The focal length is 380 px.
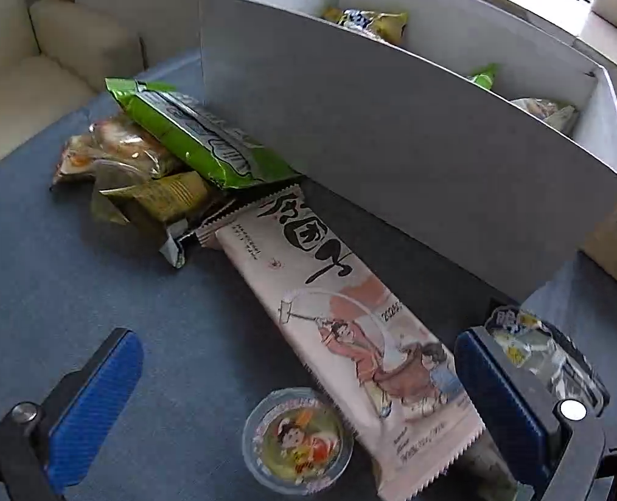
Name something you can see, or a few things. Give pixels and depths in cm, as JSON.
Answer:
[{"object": "green packet", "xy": [199, 138], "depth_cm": 22.0}, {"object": "round jelly cup", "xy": [298, 441], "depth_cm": 14.4}, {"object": "long pink packet", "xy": [352, 327], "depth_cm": 17.3}, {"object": "white box", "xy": [364, 132], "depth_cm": 21.0}]

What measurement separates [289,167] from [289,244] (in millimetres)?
87

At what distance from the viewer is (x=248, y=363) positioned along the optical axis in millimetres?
190

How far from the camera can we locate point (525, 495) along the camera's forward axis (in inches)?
6.03

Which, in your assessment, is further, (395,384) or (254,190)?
(254,190)

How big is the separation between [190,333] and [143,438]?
0.06 meters

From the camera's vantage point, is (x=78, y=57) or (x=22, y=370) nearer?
(x=22, y=370)

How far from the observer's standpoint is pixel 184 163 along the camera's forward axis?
228 mm

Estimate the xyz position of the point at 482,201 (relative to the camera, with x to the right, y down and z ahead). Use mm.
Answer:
(98, -26, 194)

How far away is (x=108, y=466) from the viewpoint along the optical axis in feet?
0.48

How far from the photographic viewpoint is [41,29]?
781 millimetres

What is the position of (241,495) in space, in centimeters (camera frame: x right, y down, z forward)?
(-3.1, 11.9, 15.1)

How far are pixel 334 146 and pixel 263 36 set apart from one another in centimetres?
8.4

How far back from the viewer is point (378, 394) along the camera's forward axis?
0.500 feet

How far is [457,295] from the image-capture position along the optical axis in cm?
22.6

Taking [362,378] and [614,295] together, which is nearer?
[362,378]

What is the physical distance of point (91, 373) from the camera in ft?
0.26

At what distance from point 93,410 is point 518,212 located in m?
0.21
